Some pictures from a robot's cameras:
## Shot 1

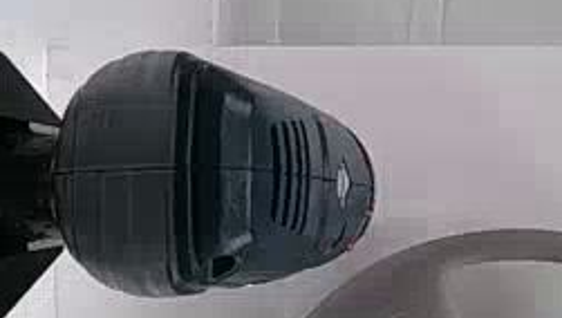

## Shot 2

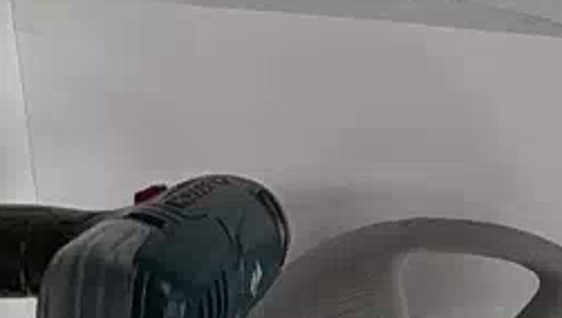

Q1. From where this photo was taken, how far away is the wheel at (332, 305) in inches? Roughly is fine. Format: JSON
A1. {"result_in": 11}

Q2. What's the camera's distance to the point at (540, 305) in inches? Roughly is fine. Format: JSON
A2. {"result_in": 11}

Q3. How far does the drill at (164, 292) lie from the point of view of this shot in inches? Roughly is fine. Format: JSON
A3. {"result_in": 4}

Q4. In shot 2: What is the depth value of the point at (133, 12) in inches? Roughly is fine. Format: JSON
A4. {"result_in": 12}

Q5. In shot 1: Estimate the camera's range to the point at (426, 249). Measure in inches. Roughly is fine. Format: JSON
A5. {"result_in": 10}

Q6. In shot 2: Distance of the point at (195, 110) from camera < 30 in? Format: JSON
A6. {"result": true}

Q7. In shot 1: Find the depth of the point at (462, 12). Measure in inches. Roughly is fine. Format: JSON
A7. {"result_in": 34}

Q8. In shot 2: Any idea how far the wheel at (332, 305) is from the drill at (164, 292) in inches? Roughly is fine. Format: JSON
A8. {"result_in": 8}

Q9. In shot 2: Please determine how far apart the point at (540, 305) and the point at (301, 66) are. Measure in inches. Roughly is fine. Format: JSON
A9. {"result_in": 8}

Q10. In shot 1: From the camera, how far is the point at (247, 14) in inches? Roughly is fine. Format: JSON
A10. {"result_in": 34}

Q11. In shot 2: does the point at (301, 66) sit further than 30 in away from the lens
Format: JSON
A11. {"result": false}

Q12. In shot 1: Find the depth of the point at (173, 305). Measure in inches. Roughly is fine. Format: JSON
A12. {"result_in": 13}

